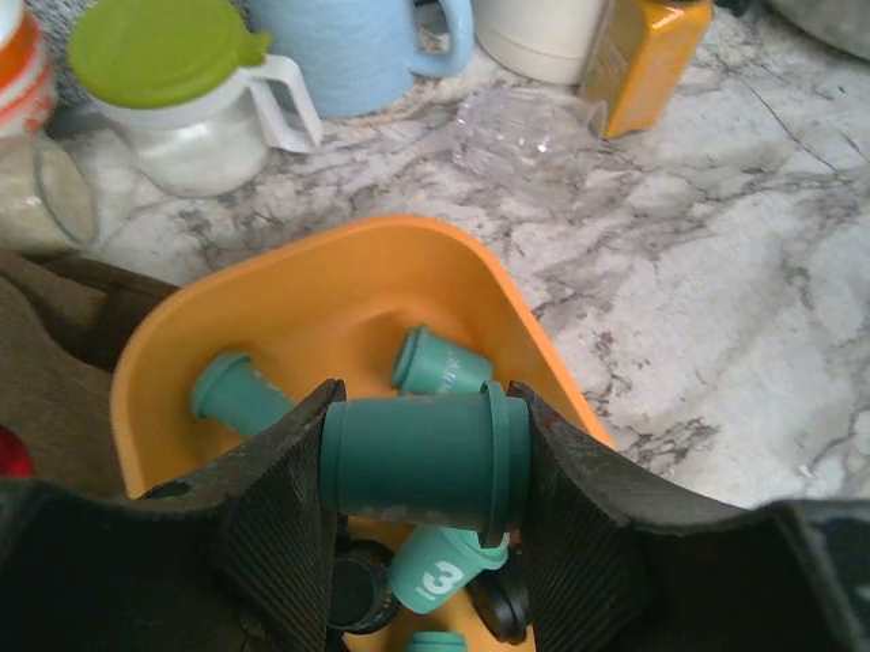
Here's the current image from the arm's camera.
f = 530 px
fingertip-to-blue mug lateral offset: left 4 cm
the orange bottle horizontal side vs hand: right
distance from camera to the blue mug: 30 cm
